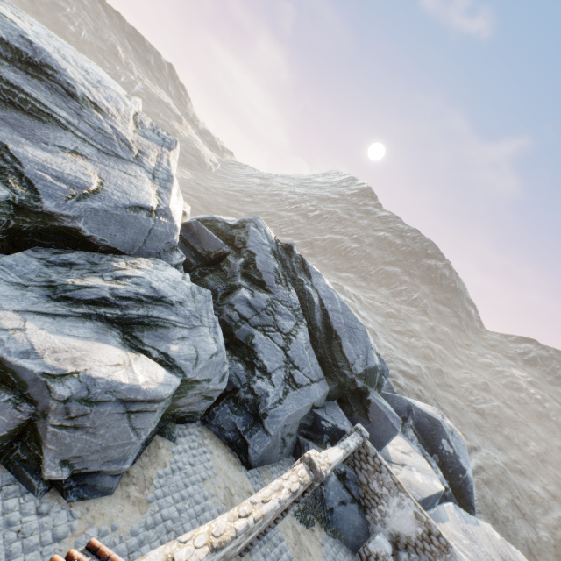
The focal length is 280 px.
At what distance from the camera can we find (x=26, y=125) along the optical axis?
893 centimetres

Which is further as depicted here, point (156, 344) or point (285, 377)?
point (285, 377)

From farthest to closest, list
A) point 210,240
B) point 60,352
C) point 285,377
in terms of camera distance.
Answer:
point 210,240
point 285,377
point 60,352

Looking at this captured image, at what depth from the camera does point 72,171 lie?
8.95m

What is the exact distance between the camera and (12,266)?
24.2 feet

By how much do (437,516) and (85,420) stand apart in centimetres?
1580

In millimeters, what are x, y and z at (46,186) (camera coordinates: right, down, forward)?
(-6475, -2602, 7746)

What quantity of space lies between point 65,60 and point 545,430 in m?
86.2

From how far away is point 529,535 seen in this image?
29672 millimetres

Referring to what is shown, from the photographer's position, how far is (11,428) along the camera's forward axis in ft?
17.4

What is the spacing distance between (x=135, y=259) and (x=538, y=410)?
84.7m

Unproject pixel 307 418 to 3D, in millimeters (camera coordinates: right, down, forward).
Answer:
(1261, 6514, 13234)

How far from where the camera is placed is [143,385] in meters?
6.60

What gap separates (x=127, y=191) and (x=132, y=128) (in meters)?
5.06

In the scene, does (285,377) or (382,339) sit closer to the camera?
(285,377)

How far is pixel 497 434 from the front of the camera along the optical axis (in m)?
45.8

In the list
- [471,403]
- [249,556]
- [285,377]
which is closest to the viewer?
[249,556]

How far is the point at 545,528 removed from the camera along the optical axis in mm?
32062

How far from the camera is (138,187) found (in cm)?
1082

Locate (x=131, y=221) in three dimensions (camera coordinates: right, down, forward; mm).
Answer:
(-5232, -2071, 9820)

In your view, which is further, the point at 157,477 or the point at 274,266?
the point at 274,266

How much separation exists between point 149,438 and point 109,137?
36.8 ft

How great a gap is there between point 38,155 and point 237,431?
1117 cm
